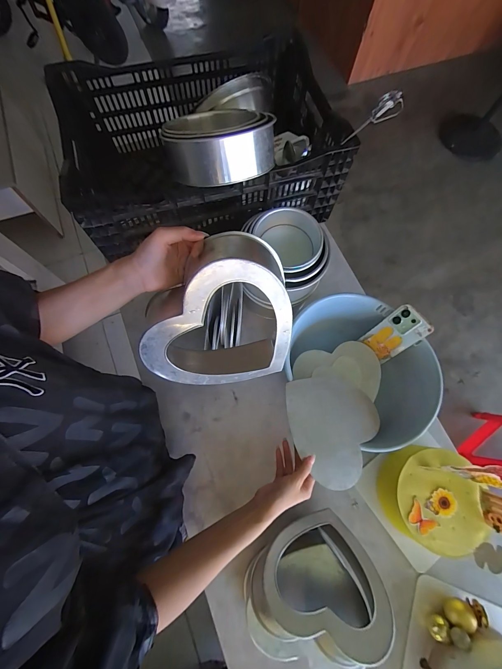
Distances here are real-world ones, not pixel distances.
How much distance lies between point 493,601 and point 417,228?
5.299 feet

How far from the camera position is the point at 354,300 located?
23.98 inches

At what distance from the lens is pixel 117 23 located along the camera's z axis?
1.673m

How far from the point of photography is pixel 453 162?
1798 mm

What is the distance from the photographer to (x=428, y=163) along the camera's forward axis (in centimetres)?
179.2

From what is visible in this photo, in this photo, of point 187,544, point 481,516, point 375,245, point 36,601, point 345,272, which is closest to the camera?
point 36,601

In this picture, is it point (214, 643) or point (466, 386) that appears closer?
point (214, 643)

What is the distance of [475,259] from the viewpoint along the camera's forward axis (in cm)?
152.7

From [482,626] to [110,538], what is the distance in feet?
2.161

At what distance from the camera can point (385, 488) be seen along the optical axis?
1.944 feet

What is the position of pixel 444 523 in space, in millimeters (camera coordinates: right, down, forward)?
(349, 342, 507)

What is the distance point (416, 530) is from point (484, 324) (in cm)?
140.4

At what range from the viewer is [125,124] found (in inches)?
30.39

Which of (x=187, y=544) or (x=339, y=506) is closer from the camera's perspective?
(x=187, y=544)

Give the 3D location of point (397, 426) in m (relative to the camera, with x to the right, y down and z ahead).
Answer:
(0.284, 0.180, 0.546)

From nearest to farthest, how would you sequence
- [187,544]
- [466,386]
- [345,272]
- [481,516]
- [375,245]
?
[187,544] → [481,516] → [345,272] → [466,386] → [375,245]

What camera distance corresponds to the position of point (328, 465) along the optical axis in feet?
1.549

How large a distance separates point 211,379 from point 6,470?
25.2 cm

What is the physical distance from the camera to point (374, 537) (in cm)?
57.0

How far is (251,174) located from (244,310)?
0.296 m

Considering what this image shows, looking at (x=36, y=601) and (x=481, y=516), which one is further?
(x=481, y=516)

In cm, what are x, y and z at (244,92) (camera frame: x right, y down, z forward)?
(-1.5, -54.1, 62.9)

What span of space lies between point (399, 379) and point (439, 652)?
0.474 metres
